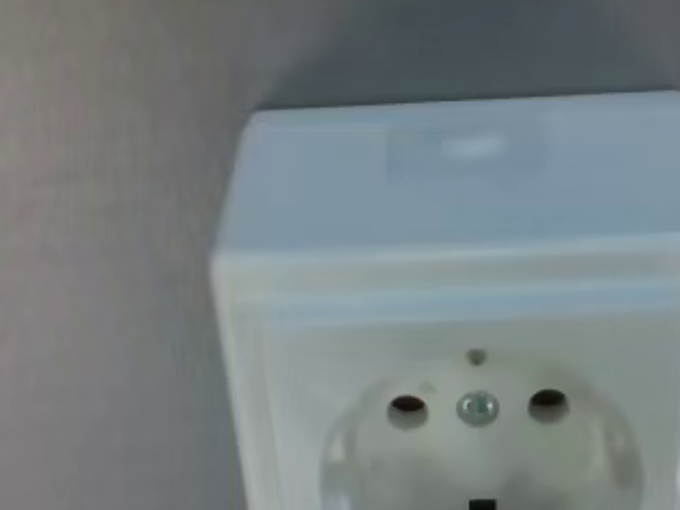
[INFO] distance from camera to point (375, 452): 172 millimetres
[INFO] point (474, 364) or point (607, 20) farther away: Point (607, 20)
[INFO] point (377, 491) camera range: 172 millimetres
[INFO] point (452, 302) depth value: 148 millimetres
